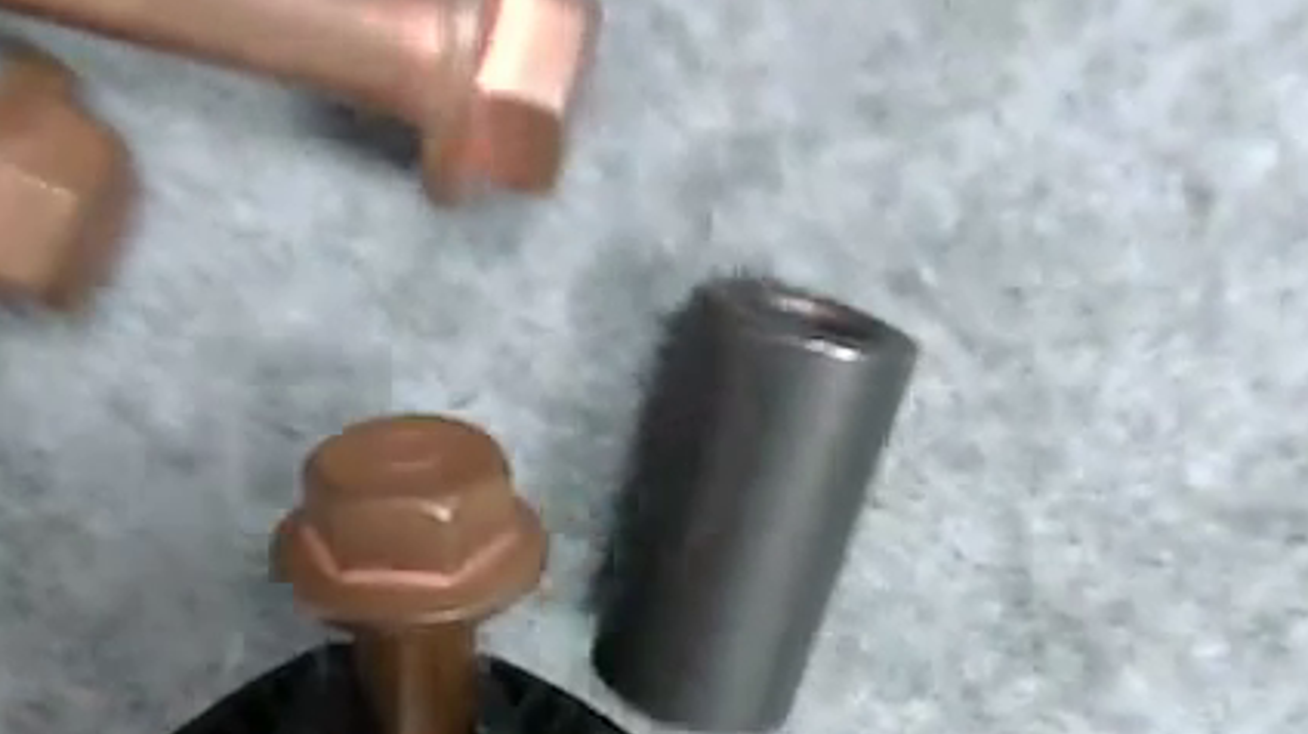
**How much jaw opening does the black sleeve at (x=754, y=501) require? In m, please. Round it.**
0.02 m or so.

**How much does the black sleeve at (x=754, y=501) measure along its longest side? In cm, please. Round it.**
About 4 cm, I think.

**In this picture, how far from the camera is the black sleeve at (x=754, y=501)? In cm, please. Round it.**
Somewhere near 11 cm.

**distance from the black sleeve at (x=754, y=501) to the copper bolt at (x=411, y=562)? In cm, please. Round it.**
Somewhere around 3 cm.

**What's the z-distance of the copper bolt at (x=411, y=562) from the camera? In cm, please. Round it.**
Looks like 11 cm.

